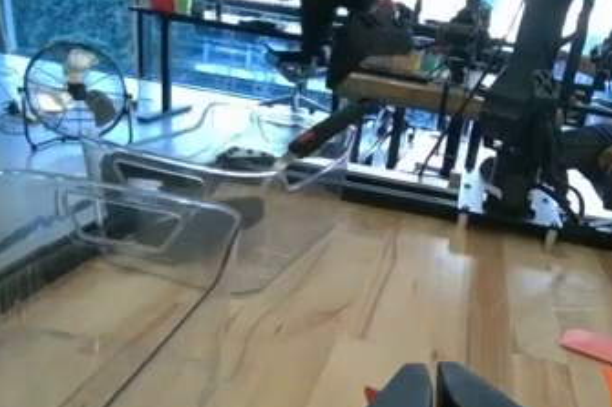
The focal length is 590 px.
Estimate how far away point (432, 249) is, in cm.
64.0
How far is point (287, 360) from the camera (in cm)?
41.0
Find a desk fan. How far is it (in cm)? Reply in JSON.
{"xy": [77, 99], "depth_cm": 379.7}
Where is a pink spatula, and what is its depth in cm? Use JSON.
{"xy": [581, 342], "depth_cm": 49.3}
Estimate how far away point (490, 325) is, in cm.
49.8
